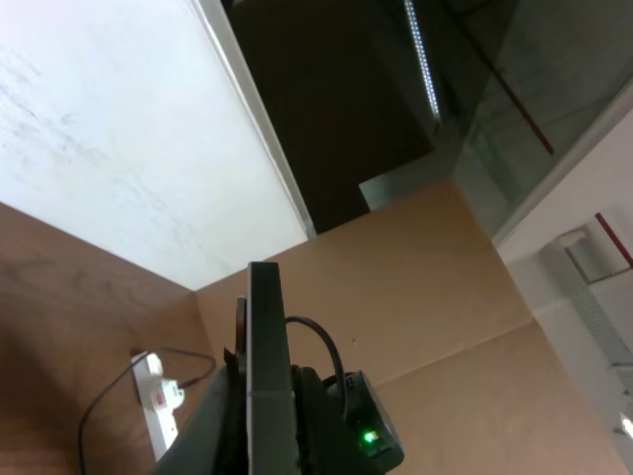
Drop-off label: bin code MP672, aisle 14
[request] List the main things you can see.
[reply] A dark gripper part, a black device with a green light, a white power strip, black cables, a white panel, tan and brown surfaces, and a dark glassy area.
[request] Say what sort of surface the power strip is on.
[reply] It is on a brown surface that looks like wood.
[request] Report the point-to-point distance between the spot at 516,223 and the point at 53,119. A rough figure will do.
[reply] 2.5 m or so.
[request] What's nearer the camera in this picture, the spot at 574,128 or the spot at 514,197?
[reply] Closer: the spot at 574,128
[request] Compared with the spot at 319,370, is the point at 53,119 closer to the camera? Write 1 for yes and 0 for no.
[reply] 1
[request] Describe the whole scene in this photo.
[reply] The view is tilted, with a dark upright gripper part in the lower middle and a small black device with a glowing green light beside it. Around it are brown, wood-like and tan surfaces, a white panel and a white power strip with a cable plugged in. A dark glassy area with a strip of light is at the top, and a pale wall is on the right.
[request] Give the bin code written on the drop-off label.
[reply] MP672
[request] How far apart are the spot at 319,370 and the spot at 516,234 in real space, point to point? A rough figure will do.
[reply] Best guess: 2.0 m.
